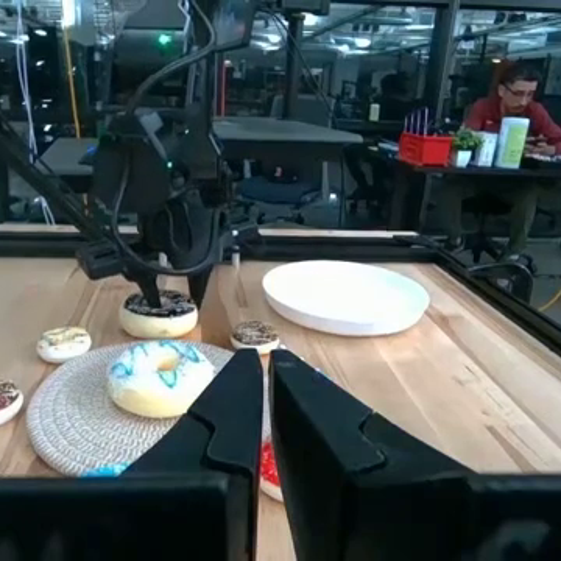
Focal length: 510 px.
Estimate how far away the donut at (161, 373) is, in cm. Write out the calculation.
Physical size ≈ 7.2 cm
Edge pixels: (126, 410), (191, 345)
Size in pixels = √((191 − 126)² + (410 − 345)²) = 92 px
Distance = focal length × physical size ÷ size in pixels = 510 × 7.2 ÷ 92 = 39.9 cm
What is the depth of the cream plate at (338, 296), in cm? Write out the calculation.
Physical size ≈ 17.9 cm
Edge pixels: (264, 288), (425, 308)
Size in pixels = √((425 − 264)² + (308 − 288)²) = 162 px
Distance = focal length × physical size ÷ size in pixels = 510 × 17.9 ÷ 162 = 56.4 cm
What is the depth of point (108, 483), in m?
0.04
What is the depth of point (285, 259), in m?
0.77
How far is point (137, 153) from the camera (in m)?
0.39
